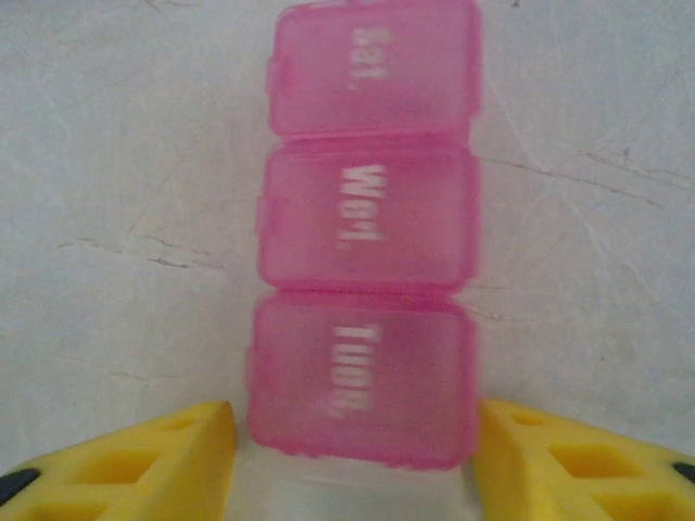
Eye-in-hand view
the point at column 668, row 111 camera range (cm): 10
range to the pink pill box near column 368, row 305 (cm): 8
est. distance the pink pill box near column 368, row 305 to the point at column 101, row 233 (cm): 7
viewer distance to the point at column 101, row 233 (cm): 10
which nearer the point at column 535, row 495 or the point at column 615, row 37: point at column 535, row 495
depth of the point at column 643, row 279 (cm): 10
sensor-to-point at column 172, row 306 distance (cm): 10
